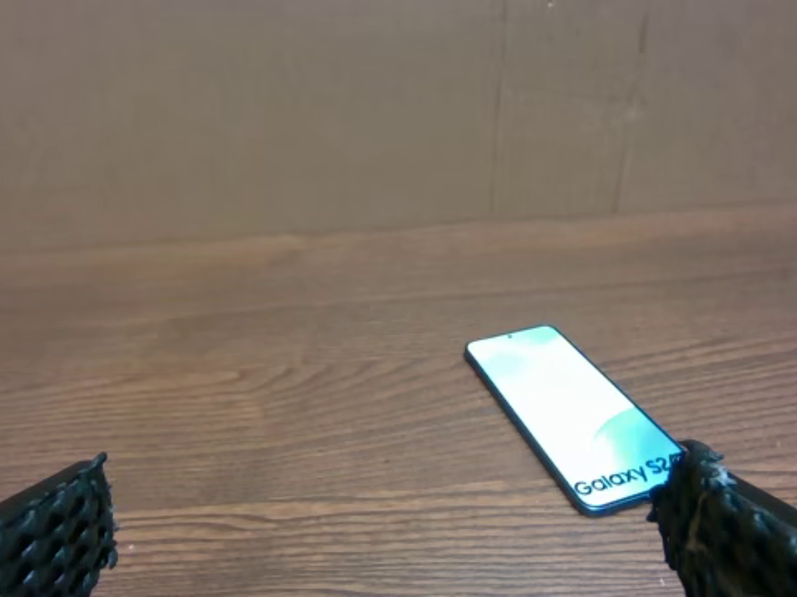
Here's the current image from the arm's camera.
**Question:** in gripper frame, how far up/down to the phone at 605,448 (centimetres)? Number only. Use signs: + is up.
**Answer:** -14.1

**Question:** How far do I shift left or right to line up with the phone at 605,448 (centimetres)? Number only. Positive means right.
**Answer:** 13.5

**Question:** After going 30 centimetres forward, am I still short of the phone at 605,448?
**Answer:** No

